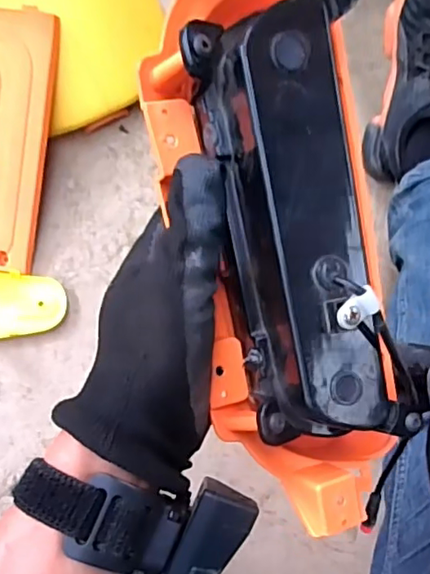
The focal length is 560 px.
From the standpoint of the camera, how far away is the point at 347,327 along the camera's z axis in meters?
0.23

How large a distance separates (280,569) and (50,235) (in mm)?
553

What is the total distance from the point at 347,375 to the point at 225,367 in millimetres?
57

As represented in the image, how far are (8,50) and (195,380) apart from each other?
2.347 feet

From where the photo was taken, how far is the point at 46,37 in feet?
2.69

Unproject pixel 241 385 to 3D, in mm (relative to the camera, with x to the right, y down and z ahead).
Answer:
(13, 48, 264)

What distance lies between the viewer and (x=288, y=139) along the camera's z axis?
0.24 m

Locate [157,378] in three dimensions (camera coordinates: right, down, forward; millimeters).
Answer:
(-23, 38, 221)

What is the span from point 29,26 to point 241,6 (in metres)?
0.62

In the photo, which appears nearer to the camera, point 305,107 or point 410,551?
point 305,107

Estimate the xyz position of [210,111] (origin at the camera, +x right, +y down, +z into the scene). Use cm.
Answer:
(-0.2, -7.0, 26.1)

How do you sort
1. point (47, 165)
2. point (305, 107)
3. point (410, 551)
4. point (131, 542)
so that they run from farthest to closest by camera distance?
point (47, 165) > point (410, 551) > point (305, 107) > point (131, 542)

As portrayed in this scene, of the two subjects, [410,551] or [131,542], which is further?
[410,551]

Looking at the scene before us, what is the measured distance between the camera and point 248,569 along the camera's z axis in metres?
0.64

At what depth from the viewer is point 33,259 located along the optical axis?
81.2 centimetres

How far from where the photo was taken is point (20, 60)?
0.81 meters

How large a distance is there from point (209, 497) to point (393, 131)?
626 millimetres

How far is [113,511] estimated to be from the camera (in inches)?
8.26

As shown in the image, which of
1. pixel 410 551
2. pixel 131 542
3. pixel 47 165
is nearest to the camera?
pixel 131 542

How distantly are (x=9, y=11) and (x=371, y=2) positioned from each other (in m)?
0.52

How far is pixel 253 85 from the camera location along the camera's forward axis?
9.38 inches

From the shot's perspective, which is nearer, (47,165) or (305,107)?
(305,107)

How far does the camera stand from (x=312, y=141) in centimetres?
24.2
